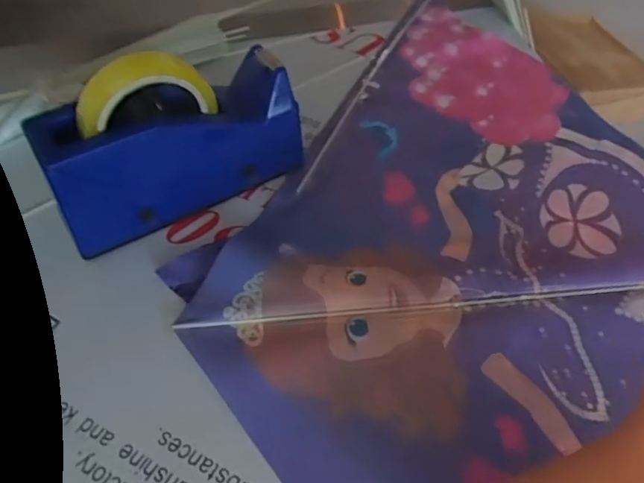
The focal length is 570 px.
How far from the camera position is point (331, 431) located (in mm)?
358

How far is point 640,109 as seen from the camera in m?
1.282

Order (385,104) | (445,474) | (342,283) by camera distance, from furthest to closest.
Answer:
(385,104)
(342,283)
(445,474)

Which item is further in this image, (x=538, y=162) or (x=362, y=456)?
(x=538, y=162)

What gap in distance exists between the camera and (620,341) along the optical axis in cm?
40.2

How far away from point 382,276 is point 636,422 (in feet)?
0.706

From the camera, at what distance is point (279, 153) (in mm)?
490

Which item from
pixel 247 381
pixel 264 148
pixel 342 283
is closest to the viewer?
pixel 247 381

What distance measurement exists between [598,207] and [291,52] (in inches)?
13.98

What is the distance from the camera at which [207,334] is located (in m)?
0.409

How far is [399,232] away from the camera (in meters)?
0.467

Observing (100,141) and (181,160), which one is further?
(181,160)

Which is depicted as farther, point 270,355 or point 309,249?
point 309,249

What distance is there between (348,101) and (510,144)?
165mm

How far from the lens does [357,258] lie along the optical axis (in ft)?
1.460

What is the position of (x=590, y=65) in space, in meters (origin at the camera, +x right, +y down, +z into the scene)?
(0.593, -0.387, 1.258)

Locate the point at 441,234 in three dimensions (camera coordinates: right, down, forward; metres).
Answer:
(0.097, -0.006, 0.463)

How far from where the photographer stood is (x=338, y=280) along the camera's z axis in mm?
428

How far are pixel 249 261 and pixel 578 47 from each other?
1146 mm

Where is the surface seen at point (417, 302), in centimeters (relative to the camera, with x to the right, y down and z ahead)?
(7.0, 4.5, 41.9)

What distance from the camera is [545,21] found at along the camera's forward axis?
1.270 m

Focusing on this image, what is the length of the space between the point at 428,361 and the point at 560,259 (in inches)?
5.56

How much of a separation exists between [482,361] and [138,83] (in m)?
0.307
